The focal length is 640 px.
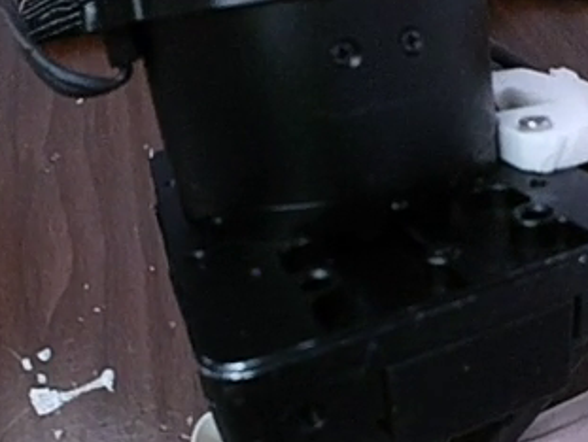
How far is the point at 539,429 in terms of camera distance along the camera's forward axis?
17.0 cm

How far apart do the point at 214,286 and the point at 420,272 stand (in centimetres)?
2.6

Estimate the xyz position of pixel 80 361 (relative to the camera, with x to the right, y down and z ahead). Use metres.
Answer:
(-0.073, 0.046, 0.207)

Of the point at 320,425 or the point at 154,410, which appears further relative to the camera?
the point at 154,410

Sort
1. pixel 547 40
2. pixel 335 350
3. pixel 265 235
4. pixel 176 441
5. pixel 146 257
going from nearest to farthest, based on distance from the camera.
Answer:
pixel 335 350, pixel 265 235, pixel 176 441, pixel 146 257, pixel 547 40

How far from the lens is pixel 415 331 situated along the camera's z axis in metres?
0.069

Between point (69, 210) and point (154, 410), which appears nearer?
point (154, 410)

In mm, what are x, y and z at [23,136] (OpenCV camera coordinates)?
(-124, -41, 278)

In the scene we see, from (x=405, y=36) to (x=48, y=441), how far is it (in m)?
0.173

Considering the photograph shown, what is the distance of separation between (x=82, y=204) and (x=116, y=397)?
8.5 centimetres

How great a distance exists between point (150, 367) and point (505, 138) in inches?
5.66

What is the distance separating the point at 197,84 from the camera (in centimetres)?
8.6

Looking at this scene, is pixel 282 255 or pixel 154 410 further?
pixel 154 410

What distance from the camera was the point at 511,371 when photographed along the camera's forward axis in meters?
0.075

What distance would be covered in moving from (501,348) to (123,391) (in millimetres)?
154

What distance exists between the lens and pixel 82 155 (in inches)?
10.43

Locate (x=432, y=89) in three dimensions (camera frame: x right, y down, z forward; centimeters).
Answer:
(1.9, -1.9, 8.7)

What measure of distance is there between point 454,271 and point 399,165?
0.81 inches

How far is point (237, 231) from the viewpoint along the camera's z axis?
9.3 centimetres

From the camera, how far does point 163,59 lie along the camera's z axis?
88mm

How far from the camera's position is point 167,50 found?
86mm

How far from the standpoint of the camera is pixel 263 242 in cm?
9.0

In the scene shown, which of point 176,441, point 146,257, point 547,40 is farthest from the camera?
point 547,40
